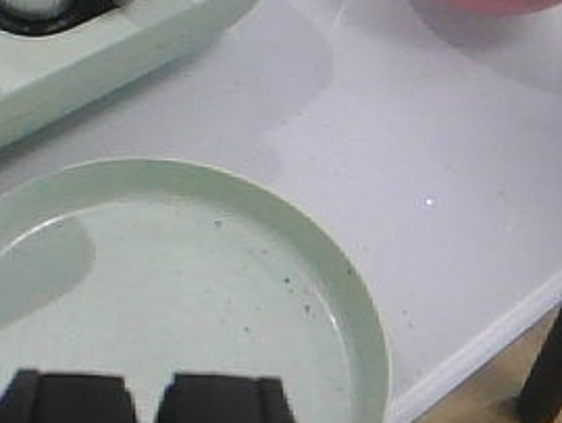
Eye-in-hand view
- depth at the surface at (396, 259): 0.460m
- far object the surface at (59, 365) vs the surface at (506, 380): The surface at (506, 380)
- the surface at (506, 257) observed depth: 0.471m
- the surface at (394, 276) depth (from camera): 0.454m
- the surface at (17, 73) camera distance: 0.410m
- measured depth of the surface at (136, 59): 0.451m
